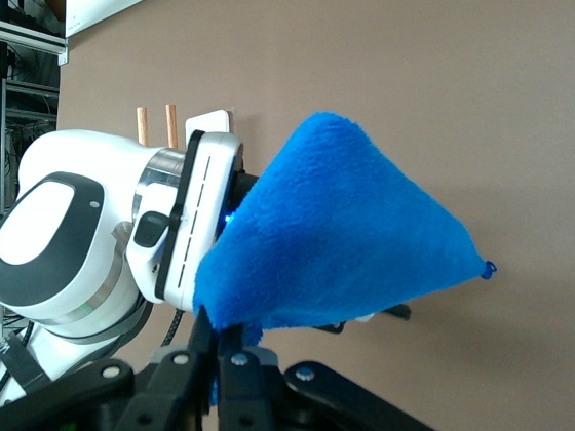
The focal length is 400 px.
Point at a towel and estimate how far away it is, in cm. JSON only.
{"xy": [334, 240], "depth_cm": 14.6}
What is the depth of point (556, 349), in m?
0.396
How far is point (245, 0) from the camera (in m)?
0.666
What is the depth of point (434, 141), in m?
0.472
